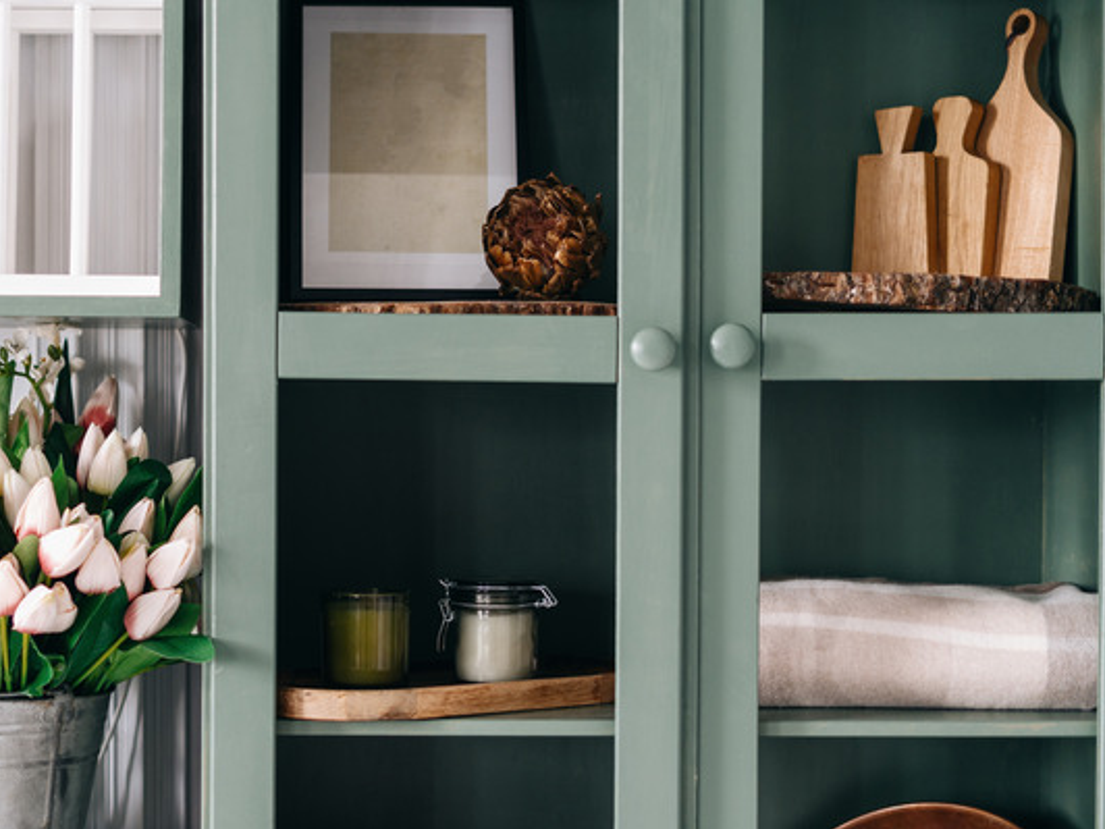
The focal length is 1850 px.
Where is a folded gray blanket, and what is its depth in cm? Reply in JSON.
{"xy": [925, 647], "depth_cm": 173.1}
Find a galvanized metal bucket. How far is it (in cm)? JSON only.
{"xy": [1, 782], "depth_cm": 170.1}
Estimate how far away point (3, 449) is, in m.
1.755
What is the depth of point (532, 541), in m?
1.975
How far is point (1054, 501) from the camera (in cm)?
191.9
